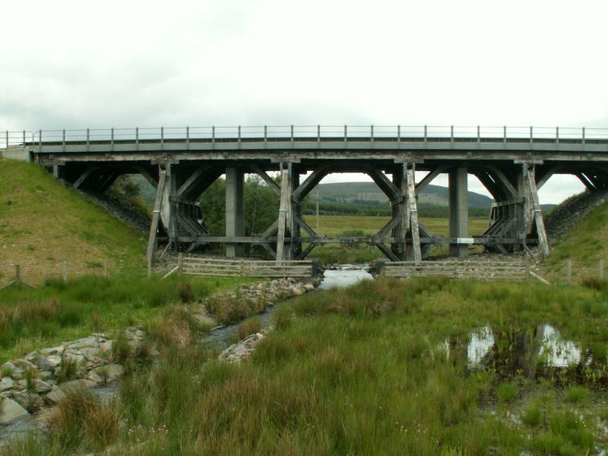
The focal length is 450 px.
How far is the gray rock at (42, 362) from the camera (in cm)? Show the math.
Edges: (33, 363), (51, 363)
Actual size ≈ 32.2 cm
Size in the image = 51 − 33 = 18 px
Depth = focal length × actual size / size in the image = 450 × 32.2 / 18 = 805.0 cm
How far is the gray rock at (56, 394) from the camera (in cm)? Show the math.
Edges: (61, 389), (48, 402)
Actual size ≈ 28.7 cm
Size in the image = √((61 − 48)² + (402 − 389)²) = 18 px
Depth = focal length × actual size / size in the image = 450 × 28.7 / 18 = 717.5 cm
